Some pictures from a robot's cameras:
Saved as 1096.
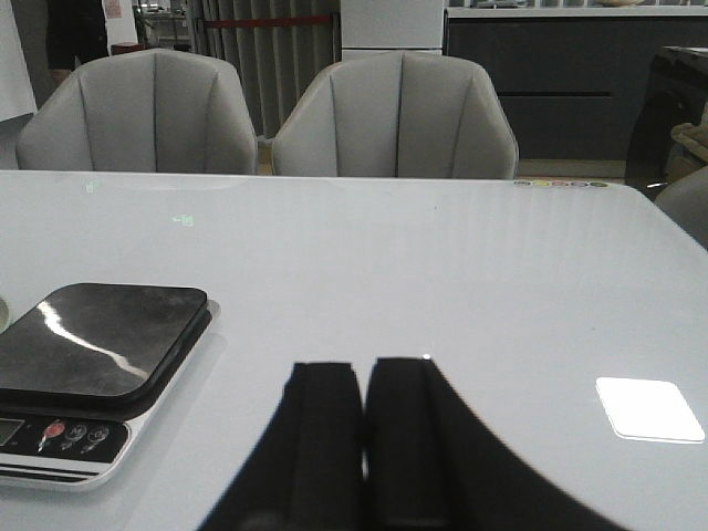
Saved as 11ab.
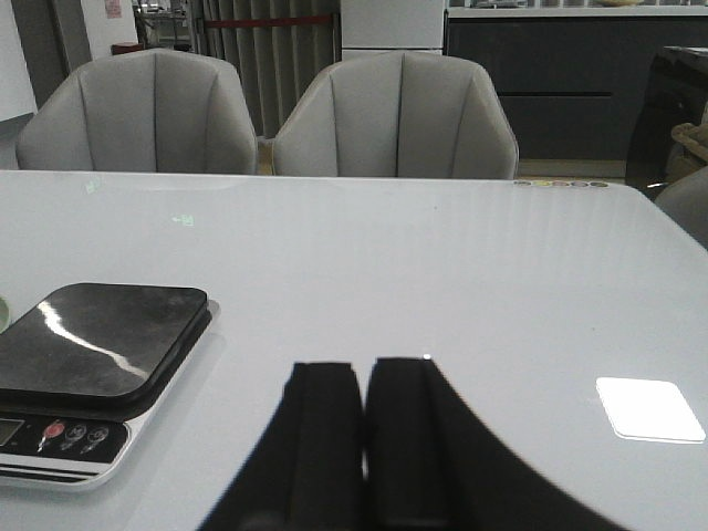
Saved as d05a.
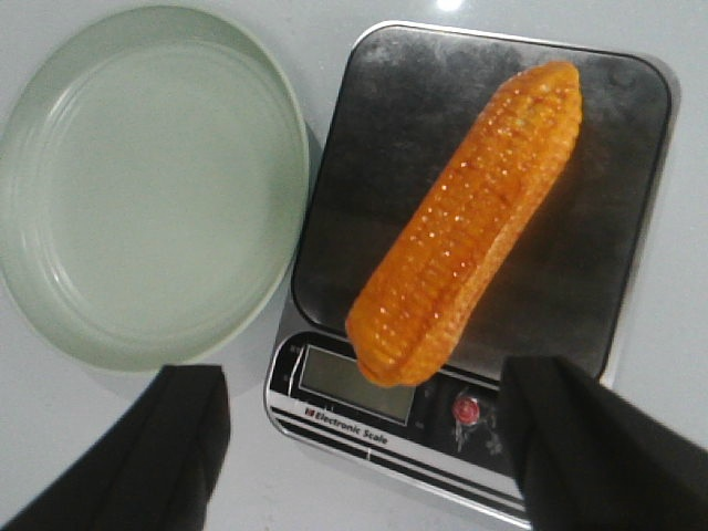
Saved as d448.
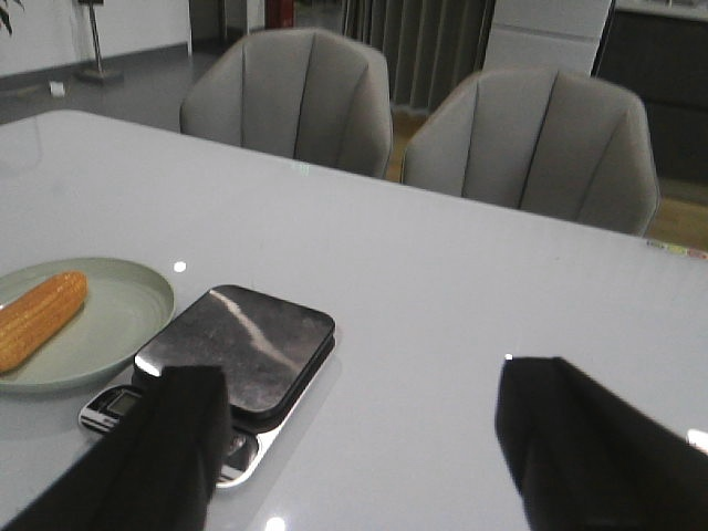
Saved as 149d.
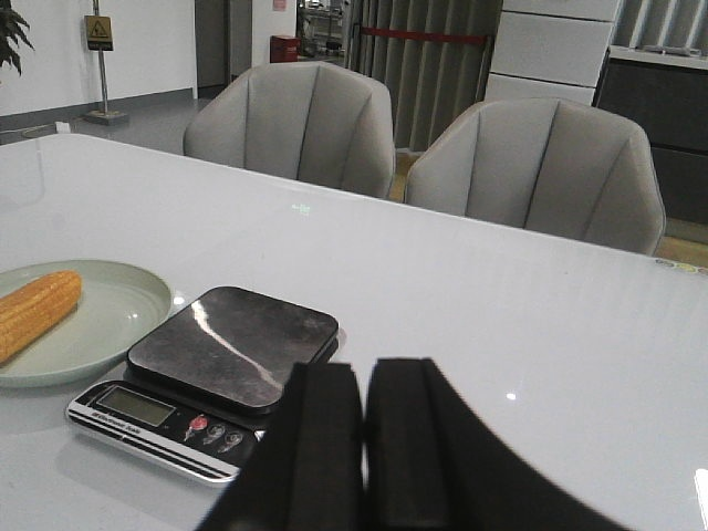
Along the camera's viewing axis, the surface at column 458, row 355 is 54 cm out.
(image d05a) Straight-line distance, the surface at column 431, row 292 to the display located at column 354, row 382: 8 cm.
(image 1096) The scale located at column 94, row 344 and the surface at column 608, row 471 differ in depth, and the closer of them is the surface at column 608, row 471.
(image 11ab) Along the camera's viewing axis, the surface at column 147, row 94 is 119 cm out.
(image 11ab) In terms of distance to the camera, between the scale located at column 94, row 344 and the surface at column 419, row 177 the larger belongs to the surface at column 419, row 177.
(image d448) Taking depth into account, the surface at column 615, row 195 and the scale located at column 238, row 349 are 81 cm apart.
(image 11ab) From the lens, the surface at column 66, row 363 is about 38 cm away.
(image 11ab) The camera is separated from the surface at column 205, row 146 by 115 cm.
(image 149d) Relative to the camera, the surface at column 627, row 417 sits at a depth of 48 cm.
